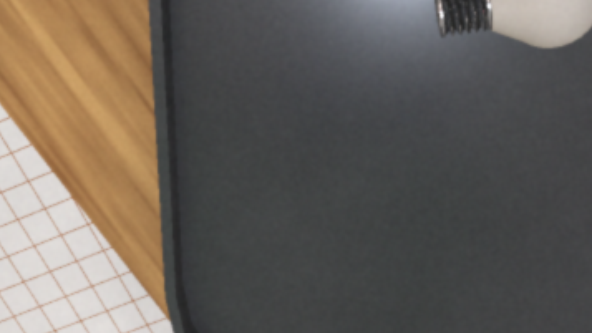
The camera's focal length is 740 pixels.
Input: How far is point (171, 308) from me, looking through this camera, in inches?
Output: 8.3 in
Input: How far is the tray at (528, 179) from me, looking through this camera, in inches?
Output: 7.8 in
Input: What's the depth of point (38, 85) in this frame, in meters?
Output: 0.206 m
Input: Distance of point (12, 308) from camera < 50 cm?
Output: yes
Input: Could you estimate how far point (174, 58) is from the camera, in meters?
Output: 0.197 m
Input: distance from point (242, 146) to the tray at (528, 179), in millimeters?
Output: 78 mm
